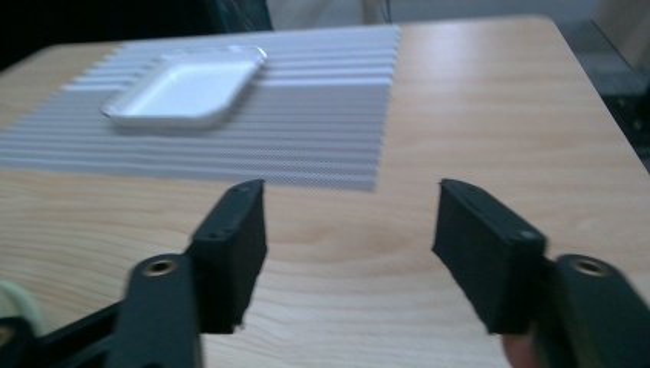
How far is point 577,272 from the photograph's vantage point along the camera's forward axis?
0.210ft

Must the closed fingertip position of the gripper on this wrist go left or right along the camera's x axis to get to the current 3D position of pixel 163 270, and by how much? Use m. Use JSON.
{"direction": "left", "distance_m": 0.042}

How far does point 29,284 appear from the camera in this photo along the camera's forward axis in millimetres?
226

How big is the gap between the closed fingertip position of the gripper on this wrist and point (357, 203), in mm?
123

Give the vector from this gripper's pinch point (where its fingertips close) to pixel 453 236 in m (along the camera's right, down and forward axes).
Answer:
(0.026, 0.008, -0.022)

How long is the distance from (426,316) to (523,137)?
16.8cm

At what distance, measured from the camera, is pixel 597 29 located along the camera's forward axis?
1.618 metres

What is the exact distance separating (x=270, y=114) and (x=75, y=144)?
0.687 feet

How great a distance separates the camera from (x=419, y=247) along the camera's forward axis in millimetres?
203

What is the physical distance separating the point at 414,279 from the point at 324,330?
0.190 ft

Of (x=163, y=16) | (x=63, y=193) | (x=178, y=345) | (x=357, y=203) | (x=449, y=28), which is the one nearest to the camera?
(x=178, y=345)

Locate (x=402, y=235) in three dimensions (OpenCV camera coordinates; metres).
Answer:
(0.049, 0.033, 0.211)

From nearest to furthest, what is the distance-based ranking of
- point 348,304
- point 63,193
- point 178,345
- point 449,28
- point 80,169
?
point 178,345, point 348,304, point 63,193, point 80,169, point 449,28

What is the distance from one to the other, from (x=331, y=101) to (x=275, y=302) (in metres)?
0.206

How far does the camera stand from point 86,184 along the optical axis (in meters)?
0.296

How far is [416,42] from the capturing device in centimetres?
39.6

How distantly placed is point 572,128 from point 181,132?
13.47 inches

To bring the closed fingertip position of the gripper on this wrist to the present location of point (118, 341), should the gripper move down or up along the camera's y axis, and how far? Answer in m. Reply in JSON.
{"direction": "down", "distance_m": 0.017}

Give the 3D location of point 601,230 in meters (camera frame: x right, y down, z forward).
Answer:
(0.162, 0.028, 0.193)

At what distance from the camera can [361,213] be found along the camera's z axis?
0.747ft

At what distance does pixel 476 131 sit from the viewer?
269 millimetres

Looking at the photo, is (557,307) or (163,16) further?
(163,16)

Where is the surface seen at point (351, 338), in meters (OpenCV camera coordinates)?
(0.014, 0.080, 0.172)

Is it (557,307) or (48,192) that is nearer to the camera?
(557,307)

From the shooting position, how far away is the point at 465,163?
24.6cm

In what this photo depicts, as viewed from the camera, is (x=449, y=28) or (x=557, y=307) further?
(x=449, y=28)

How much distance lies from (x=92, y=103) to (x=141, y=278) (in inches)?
17.56
